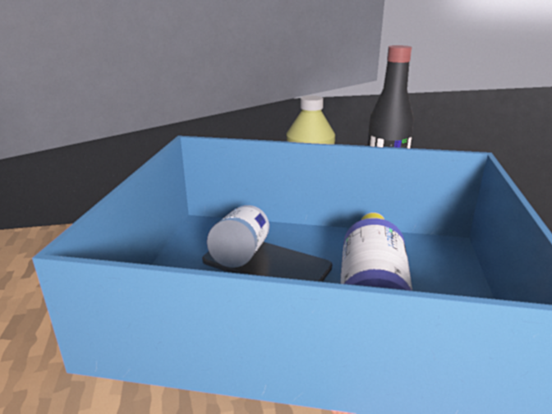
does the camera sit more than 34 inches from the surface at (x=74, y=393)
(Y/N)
N

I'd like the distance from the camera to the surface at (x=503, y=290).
17.7 inches

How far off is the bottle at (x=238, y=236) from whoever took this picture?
18.4 inches

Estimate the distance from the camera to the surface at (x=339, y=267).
20.7 inches

